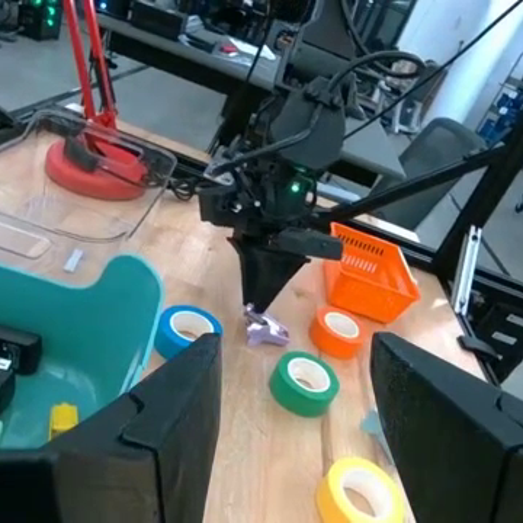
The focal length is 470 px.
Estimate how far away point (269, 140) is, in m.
0.393
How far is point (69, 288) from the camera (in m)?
0.350
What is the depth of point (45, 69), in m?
3.903
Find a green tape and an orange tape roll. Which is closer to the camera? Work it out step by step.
Green tape: at (302, 379), depth ≈ 43.7 cm
Orange tape roll: at (336, 333), depth ≈ 52.0 cm
Compare the depths: 43.7 < 52.0
Answer: green tape
